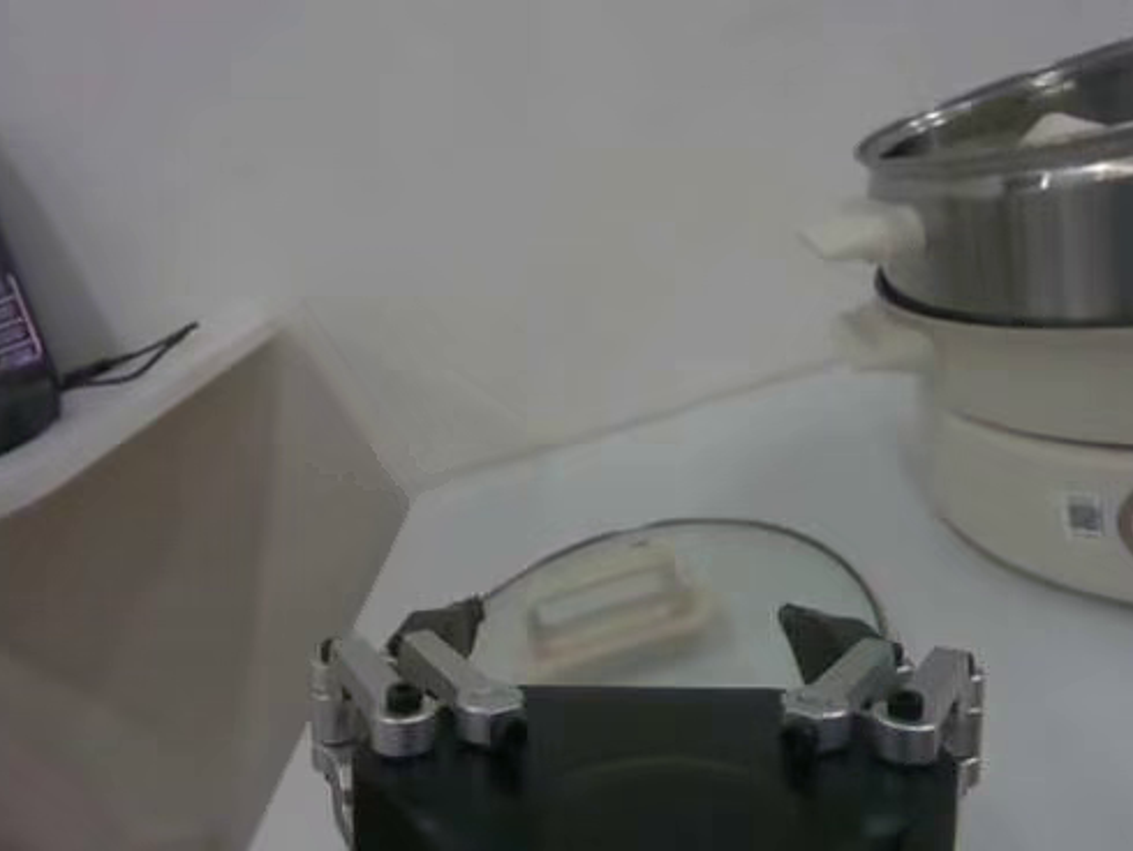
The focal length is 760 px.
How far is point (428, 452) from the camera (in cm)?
75.3
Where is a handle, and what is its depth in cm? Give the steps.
Pixel: (875, 232)
Edges: (815, 226), (923, 237)
Apparent span = √((923 - 815)² + (237 - 226)²) = 109 px
Physical span ≈ 5.4 cm
Depth = focal length · physical span / apparent span = 760 · 5.4 / 109 = 37.7 cm
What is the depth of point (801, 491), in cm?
53.0
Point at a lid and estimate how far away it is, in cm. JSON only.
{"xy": [643, 609], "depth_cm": 39.9}
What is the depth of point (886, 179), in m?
0.36
